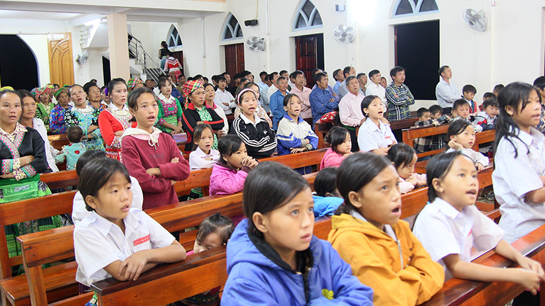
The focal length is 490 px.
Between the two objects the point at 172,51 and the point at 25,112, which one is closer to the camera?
the point at 25,112

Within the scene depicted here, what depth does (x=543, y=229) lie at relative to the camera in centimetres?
222

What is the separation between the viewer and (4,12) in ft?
40.9

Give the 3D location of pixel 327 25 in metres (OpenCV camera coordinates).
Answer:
(1.28, -2.99, 11.47)

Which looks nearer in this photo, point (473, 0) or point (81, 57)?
point (473, 0)

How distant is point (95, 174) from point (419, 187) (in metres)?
2.43

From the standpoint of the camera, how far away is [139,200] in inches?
105

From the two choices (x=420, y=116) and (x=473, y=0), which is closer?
(x=420, y=116)

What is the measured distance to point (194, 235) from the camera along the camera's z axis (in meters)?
3.51

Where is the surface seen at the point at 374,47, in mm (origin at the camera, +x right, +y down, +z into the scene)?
(2210, -2293, 10719)

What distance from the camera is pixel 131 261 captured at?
72.1 inches

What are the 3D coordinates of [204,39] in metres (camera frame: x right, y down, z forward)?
(-2.07, -3.48, 14.88)

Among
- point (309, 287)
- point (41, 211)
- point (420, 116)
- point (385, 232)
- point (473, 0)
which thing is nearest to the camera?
point (309, 287)

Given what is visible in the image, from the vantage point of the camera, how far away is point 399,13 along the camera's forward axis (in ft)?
33.9

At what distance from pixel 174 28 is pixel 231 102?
7897 mm

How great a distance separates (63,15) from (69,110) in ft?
33.7

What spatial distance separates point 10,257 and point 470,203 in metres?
2.85

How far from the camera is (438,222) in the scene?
75.8 inches

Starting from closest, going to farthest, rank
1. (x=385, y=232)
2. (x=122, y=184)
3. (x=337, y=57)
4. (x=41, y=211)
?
1. (x=385, y=232)
2. (x=122, y=184)
3. (x=41, y=211)
4. (x=337, y=57)

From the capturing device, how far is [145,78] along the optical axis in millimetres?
15990

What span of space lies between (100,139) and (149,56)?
12.2 m

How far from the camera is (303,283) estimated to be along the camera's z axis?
1454 millimetres

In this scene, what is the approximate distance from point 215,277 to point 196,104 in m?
3.31
